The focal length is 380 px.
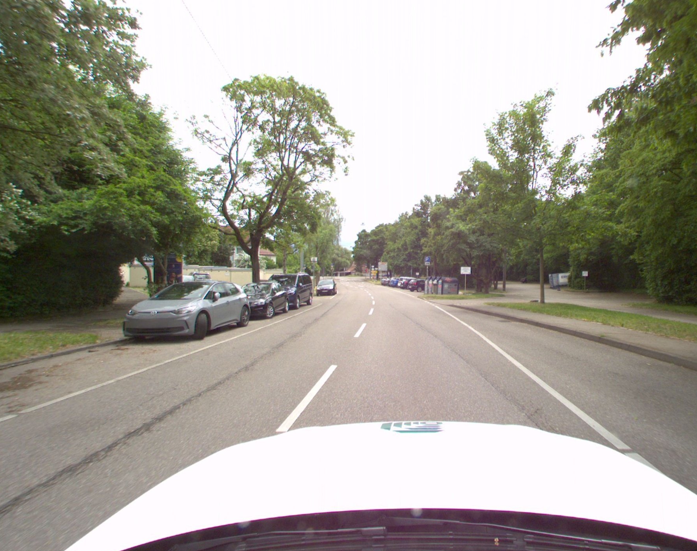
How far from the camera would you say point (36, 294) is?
46.8 feet

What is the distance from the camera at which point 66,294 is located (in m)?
15.3

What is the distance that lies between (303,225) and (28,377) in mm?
16462

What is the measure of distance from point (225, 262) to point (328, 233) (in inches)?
635

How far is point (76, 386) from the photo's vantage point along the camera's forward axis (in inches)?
250

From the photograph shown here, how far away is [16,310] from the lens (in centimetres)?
1376

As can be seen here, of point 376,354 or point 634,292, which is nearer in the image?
point 376,354

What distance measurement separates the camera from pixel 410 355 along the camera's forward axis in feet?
24.6

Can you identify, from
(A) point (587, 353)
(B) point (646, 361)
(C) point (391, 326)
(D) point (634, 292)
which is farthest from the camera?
(D) point (634, 292)

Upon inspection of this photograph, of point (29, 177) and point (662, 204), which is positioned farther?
point (662, 204)

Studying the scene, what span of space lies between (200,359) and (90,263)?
36.6 feet

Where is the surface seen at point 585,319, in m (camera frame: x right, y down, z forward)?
(7.63, 1.37, 11.12)

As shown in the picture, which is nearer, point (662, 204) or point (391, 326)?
point (391, 326)

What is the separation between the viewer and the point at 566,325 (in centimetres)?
993

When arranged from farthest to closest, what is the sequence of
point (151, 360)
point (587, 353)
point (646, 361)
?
point (151, 360) → point (587, 353) → point (646, 361)

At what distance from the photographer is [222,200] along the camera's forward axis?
22202 millimetres

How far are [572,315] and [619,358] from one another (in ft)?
20.3

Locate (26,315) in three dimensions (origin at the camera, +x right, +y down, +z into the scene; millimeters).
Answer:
(-10168, 1281, 14104)

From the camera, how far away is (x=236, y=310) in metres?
12.7

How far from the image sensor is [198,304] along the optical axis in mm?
10728

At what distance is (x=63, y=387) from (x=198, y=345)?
3.47 m

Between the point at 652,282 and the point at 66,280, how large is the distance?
2697 cm

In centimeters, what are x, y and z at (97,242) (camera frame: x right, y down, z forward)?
(-941, -123, 1639)
